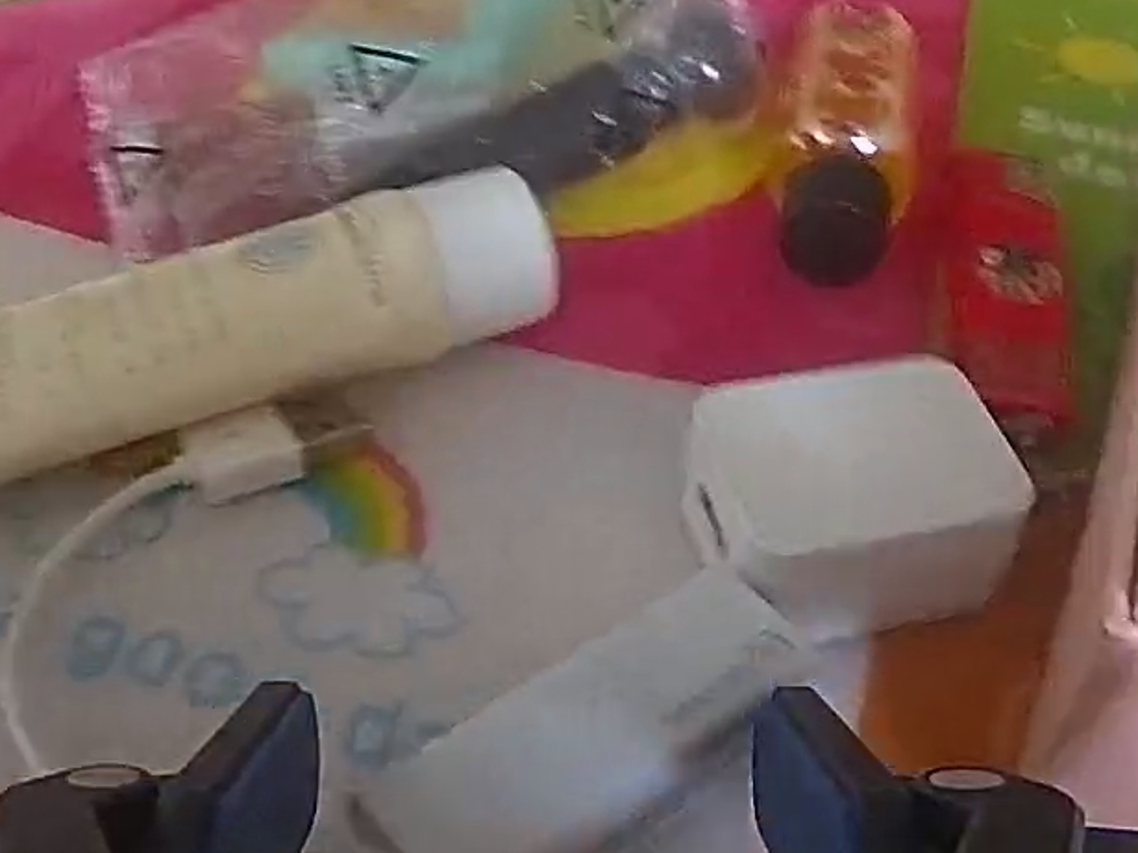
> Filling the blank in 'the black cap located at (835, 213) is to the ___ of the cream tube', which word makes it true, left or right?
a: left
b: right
b: right
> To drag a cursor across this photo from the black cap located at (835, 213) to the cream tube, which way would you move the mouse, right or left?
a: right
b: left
b: left
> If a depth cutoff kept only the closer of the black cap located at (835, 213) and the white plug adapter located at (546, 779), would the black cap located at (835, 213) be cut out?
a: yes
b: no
a: yes
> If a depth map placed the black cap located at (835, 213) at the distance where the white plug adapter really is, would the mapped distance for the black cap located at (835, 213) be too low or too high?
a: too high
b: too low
b: too low
